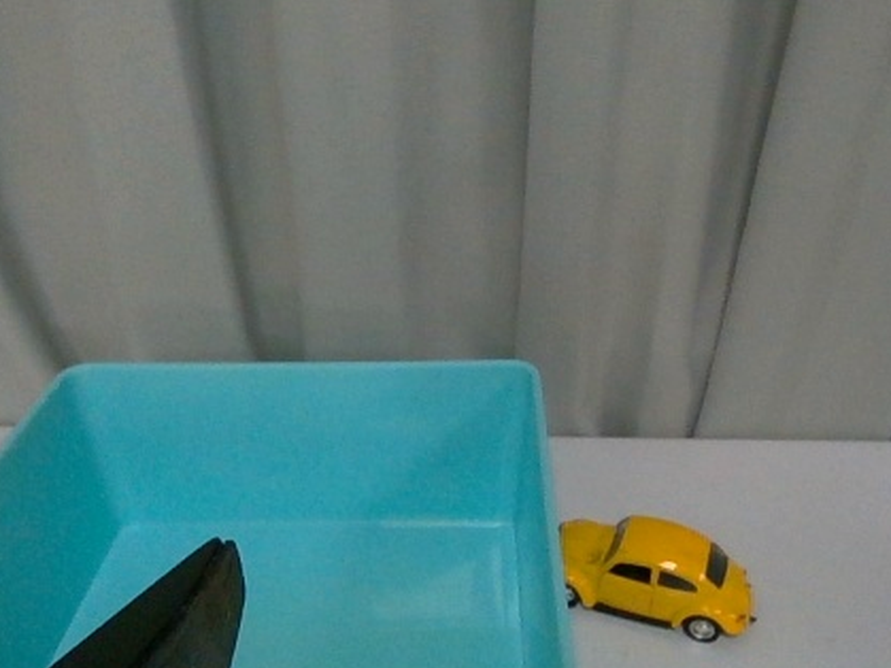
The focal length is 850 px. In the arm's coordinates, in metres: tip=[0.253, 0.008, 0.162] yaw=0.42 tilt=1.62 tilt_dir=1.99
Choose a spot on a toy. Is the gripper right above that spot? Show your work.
Toy: at (649, 569)
Where the gripper would land: below the image
Offset right in the image ≈ 0.074 m
Offset up in the image ≈ 0.242 m
Image right, in the arm's axes = (cos(yaw), sin(yaw)) = (cos(0.42), sin(0.42)) = (0.913, 0.408)
Image up, in the arm's axes = (-sin(yaw), cos(yaw)) = (-0.408, 0.913)
Move = offset right × image right + offset up × image up = 0.074 × (0.913, 0.408) + 0.242 × (-0.408, 0.913) = (-0.031, 0.251) m
Goal = tip + move = (0.253, 0.008) + (-0.031, 0.251) = (0.222, 0.259) m
Length of the move = √((-0.031)² + 0.251²) = 0.253 m
Lined up (within 0.02 m)? 0.253 ≥ 0.02, so no
